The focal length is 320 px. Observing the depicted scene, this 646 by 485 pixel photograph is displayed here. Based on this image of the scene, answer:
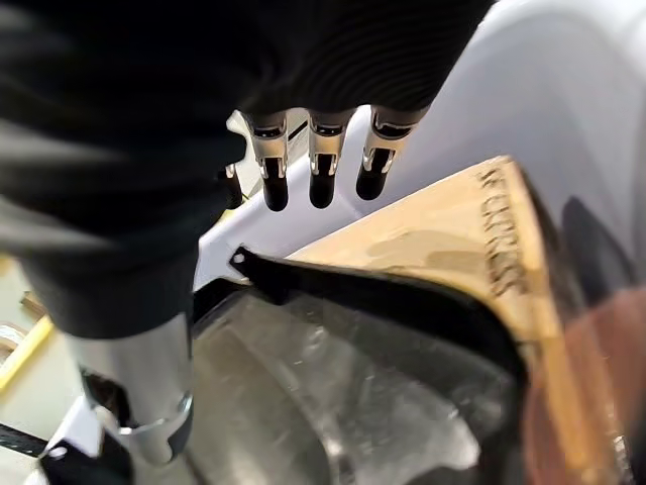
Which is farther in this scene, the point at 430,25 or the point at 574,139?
the point at 574,139

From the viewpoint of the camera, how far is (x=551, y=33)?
0.704 feet

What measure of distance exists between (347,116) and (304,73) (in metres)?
0.046

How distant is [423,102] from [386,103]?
0.012 metres

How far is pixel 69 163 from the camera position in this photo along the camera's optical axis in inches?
1.82

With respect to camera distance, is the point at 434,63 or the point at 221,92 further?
the point at 434,63

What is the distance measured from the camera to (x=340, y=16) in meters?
0.060

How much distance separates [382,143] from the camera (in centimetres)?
13.3

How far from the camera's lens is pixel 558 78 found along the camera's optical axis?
0.225 meters

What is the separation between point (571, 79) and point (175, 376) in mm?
298

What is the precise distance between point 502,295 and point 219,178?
0.488 feet

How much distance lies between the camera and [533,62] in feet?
0.763

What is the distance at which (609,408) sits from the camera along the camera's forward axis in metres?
0.144

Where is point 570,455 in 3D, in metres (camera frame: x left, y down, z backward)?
(-0.096, 0.072, -0.115)

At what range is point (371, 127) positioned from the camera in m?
0.127

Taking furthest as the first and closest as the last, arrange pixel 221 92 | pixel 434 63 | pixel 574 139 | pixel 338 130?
pixel 574 139 > pixel 338 130 > pixel 434 63 > pixel 221 92

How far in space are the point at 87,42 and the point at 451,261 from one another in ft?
0.618

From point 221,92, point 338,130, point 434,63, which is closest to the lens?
point 221,92

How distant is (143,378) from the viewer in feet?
0.236

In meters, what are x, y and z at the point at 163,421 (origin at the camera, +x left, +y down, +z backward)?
(0.037, 0.042, -0.081)

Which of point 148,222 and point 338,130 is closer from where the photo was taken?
point 148,222

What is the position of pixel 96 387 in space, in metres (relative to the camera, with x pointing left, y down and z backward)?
(0.047, 0.029, -0.071)

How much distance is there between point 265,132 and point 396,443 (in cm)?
14.5
